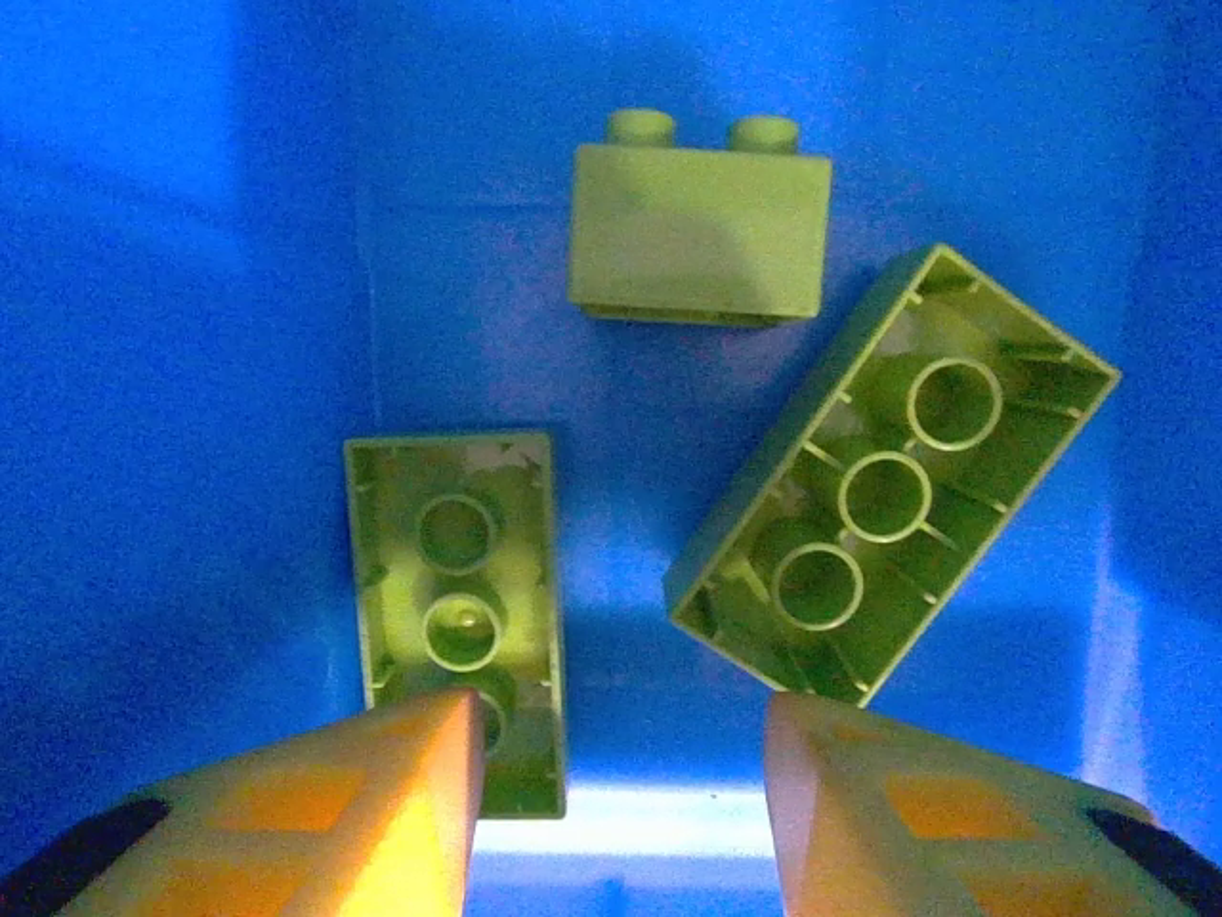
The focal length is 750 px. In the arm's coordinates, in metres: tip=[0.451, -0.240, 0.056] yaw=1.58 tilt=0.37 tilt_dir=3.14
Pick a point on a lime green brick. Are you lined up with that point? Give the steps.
Lime green brick: pixel (711, 237)
Spot straight below the gripper: (621, 630)
Error right in the picture ≈ 0.011 m
Error up in the picture ≈ 0.061 m
Picture right, in the arm's axes = (cos(yaw), sin(yaw)) = (cos(1.58), sin(1.58)) = (-0.009, 1.000)
Picture up, in the arm's axes = (-sin(yaw), cos(yaw)) = (-1.000, -0.009)
Move = error right · picture right + error up · picture up = 0.011 · (-0.009, 1.000) + 0.061 · (-1.000, -0.009) = (-0.061, 0.010) m
New position = tip + move = (0.451, -0.240) + (-0.061, 0.010) = (0.390, -0.230) m
Distance to move = √((-0.061)² + 0.010²) = 0.062 m
Lined up (within 0.02 m)? 0.062 ≥ 0.02, so no
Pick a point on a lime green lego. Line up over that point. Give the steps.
Lime green lego: pixel (948, 396)
Spot straight below the gripper: (621, 630)
Error right in the picture ≈ 0.049 m
Error up in the picture ≈ 0.042 m
Picture right, in the arm's axes = (cos(yaw), sin(yaw)) = (cos(1.58), sin(1.58)) = (-0.009, 1.000)
Picture up, in the arm's axes = (-sin(yaw), cos(yaw)) = (-1.000, -0.009)
Move = error right · picture right + error up · picture up = 0.049 · (-0.009, 1.000) + 0.042 · (-1.000, -0.009) = (-0.042, 0.049) m
New position = tip + move = (0.451, -0.240) + (-0.042, 0.049) = (0.409, -0.191) m
Distance to move = √((-0.042)² + 0.049²) = 0.065 m
Lined up before the move (within 0.02 m)? 0.065 ≥ 0.02, so no
